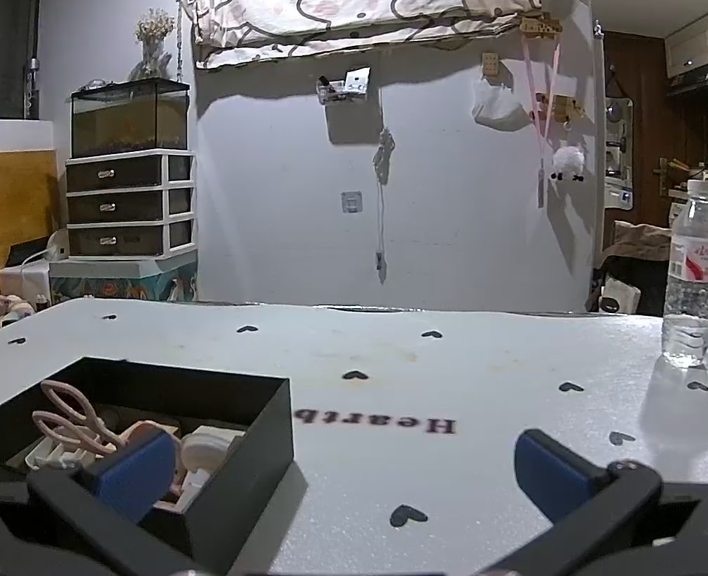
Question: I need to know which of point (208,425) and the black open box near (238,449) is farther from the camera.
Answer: It's point (208,425).

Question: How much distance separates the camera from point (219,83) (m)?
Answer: 1.39 m or so.

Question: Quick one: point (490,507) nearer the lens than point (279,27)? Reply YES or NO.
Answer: YES.

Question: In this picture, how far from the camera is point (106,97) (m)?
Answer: Estimated at 1.27 m.

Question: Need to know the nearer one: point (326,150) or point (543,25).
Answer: That would be point (543,25).

